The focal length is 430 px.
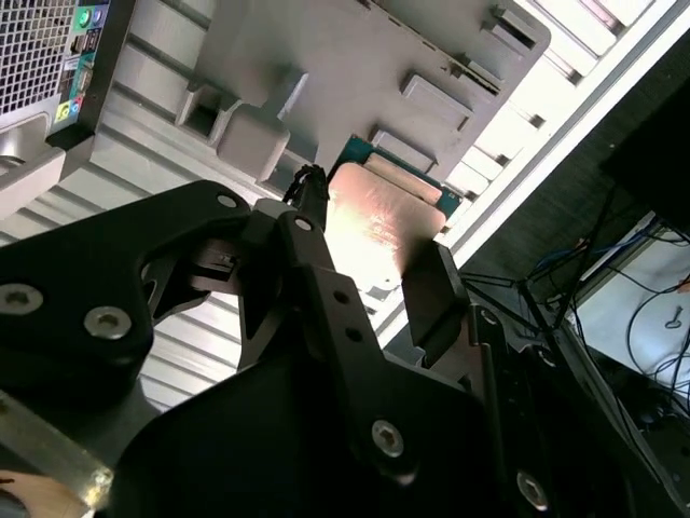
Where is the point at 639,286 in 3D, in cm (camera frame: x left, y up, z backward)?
(-89.0, -9.3, -126.9)

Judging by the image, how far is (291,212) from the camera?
0.389 feet

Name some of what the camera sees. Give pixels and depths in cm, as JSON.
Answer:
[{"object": "cpu", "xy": [382, 220], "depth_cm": 15.0}]

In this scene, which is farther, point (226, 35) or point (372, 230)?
point (226, 35)

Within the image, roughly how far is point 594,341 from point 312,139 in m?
1.411

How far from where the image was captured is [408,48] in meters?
0.309

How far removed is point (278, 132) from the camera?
0.684 ft

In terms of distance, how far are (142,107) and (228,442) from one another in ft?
1.150

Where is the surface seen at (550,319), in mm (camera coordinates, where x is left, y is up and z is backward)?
(-548, -170, -1125)

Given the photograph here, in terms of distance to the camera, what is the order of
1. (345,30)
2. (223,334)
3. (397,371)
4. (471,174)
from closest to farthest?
(397,371)
(345,30)
(471,174)
(223,334)

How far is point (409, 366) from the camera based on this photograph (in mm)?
92

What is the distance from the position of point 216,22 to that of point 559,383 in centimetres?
31.7

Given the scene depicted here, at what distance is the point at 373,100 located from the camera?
1.083ft

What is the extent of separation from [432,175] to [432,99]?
0.211 feet

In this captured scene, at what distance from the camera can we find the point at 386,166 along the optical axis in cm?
14.3

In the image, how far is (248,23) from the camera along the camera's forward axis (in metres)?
0.304

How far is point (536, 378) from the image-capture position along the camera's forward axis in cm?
10.7
